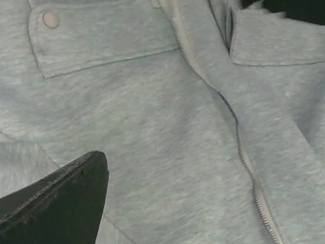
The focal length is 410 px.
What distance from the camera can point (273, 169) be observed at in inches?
15.22

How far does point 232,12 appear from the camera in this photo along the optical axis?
465 mm

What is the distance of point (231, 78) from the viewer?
41.1cm

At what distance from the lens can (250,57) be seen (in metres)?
0.452

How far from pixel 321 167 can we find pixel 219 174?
0.330 ft

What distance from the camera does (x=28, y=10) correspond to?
1.363 feet

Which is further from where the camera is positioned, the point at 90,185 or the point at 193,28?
the point at 193,28

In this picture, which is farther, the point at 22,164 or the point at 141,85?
the point at 141,85

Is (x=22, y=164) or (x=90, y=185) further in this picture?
(x=22, y=164)

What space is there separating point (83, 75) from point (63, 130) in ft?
0.191

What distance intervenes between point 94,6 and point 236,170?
0.737 feet

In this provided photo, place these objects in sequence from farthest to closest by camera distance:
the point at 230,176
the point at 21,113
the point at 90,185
1. the point at 230,176
2. the point at 21,113
3. the point at 90,185

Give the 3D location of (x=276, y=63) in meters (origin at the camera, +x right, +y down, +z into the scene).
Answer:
(0.132, -0.068, 0.460)

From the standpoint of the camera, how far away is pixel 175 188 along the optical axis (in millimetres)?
400

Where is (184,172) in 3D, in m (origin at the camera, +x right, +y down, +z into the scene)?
(0.023, 0.049, 0.406)

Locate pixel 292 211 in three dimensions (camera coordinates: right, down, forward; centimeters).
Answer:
(12.5, 8.6, 38.3)

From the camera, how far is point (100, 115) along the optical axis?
1.331 ft

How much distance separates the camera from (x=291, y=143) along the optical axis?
0.376 meters

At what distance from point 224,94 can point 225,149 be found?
0.056 m

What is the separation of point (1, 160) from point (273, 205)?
0.800 feet

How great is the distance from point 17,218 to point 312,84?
0.416 meters

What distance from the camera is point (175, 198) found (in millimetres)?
397

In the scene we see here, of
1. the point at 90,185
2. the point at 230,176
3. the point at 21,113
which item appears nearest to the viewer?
the point at 90,185
